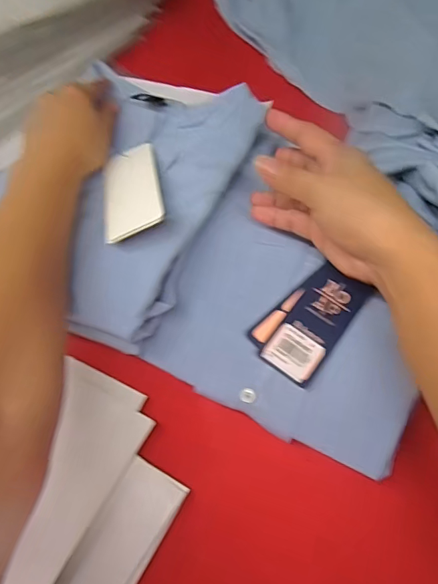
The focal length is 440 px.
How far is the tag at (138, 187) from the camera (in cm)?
35.4
